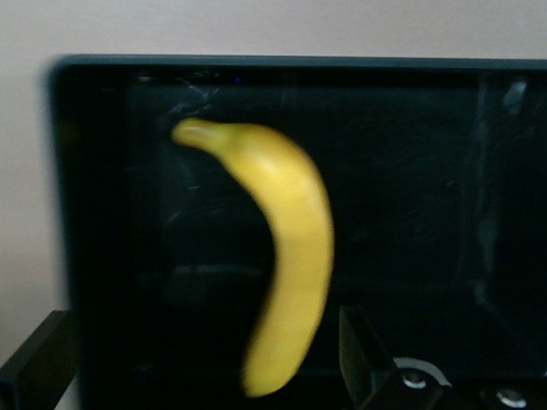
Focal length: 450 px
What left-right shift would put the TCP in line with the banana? Right 2.8 cm.
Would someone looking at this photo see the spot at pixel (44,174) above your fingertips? Yes.
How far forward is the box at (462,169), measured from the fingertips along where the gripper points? ~13.0 cm.
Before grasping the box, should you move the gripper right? Yes.
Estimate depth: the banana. ~25.6 cm.
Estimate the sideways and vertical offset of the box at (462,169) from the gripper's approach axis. Right 15.6 cm; up 3.7 cm.
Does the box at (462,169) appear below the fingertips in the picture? No.
